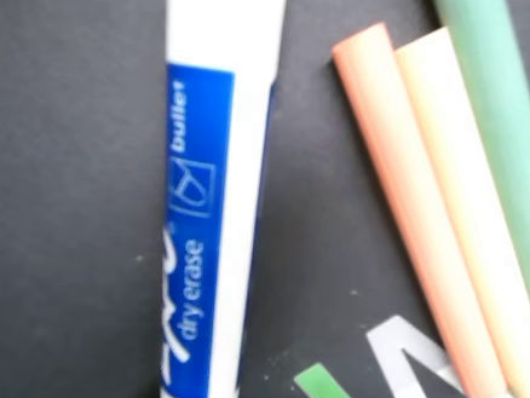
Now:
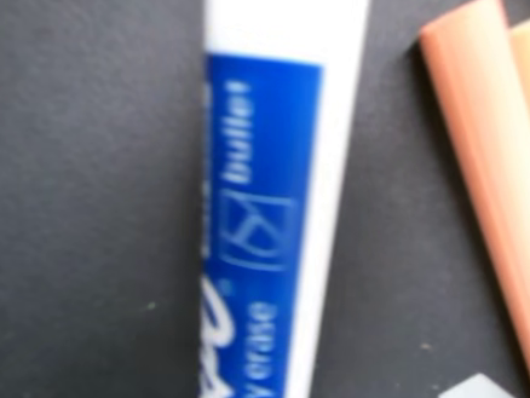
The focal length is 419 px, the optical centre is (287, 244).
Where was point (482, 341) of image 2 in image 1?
[396, 288]
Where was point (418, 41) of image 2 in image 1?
[332, 57]
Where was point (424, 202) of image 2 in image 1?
[346, 178]
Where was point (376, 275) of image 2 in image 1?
[313, 235]
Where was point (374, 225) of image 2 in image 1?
[310, 195]
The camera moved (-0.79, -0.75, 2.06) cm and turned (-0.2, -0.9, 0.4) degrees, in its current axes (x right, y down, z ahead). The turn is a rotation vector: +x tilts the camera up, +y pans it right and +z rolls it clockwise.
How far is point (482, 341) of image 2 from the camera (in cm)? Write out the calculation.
Same point in image 1: (396, 288)
Lens distortion: small
Without the rotation = (396, 288) rotated by (0.2, 0.9, -0.4) degrees = (403, 286)
Shift in x = 403 - 482 = -79 px
Pixels from centre = 403 - 287 = 116 px
Depth = (focal length * move right - pixels from centre * move ahead) / shift = (419 * (-0.79) - 116 * 2.06) / (-79) = (-331.01 - 238.96) / (-79) = -569.97 / (-79) = 7.2 cm
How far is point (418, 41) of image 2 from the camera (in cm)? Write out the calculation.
Same point in image 1: (332, 57)
Lens distortion: small
Without the rotation = (332, 57) rotated by (0.2, 0.9, -0.4) degrees = (337, 55)
Shift in x = 337 - 418 = -81 px
Pixels from centre = 337 - 287 = 50 px
Depth = (focal length * move right - pixels from centre * move ahead) / shift = (419 * (-0.79) - 50 * 2.06) / (-81) = (-331.01 - 103) / (-81) = -434.01 / (-81) = 5.4 cm
